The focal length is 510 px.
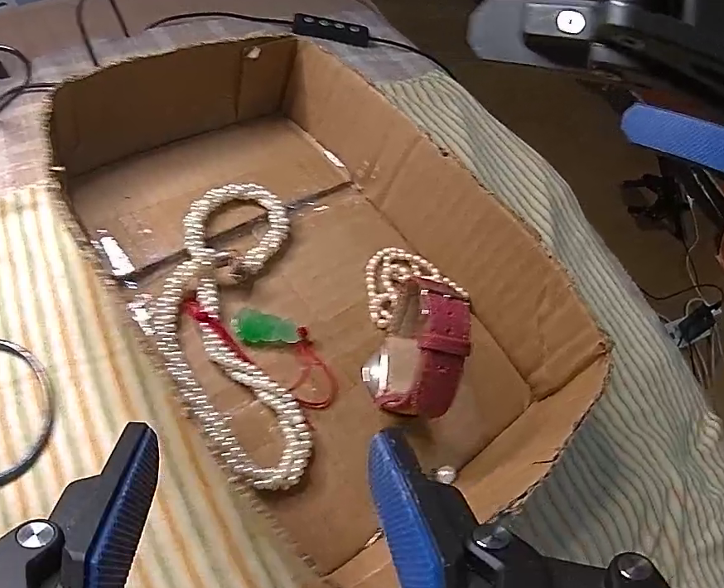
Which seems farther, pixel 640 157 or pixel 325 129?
pixel 640 157

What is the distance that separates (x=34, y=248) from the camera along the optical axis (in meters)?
0.217

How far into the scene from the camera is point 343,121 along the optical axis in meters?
0.293

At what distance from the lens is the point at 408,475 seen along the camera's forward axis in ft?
0.326

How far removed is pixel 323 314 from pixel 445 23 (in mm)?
1426

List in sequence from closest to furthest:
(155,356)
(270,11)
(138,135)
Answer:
(155,356)
(138,135)
(270,11)

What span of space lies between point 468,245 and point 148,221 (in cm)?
16.5

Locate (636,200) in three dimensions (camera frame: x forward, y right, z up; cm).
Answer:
(111.6, 68.6, 22.8)

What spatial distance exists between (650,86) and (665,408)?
28.5cm

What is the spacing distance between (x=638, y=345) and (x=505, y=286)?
142 mm

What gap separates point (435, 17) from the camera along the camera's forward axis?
138.3cm

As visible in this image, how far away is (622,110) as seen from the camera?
4.635 ft

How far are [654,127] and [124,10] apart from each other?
0.417 m

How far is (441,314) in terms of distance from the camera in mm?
191

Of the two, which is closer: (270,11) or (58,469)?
(58,469)

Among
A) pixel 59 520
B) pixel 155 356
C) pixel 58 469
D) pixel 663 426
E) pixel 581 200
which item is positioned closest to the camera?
pixel 59 520

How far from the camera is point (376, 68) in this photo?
1.332ft

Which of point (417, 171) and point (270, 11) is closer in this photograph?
point (417, 171)

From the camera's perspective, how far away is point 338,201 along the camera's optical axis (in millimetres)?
291

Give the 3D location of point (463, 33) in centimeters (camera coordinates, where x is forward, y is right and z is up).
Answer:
(137.3, 33.4, 76.8)

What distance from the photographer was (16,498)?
0.155m

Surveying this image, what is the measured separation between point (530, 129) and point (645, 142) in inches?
41.62

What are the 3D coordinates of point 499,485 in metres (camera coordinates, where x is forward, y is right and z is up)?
(0.180, 0.055, -0.071)
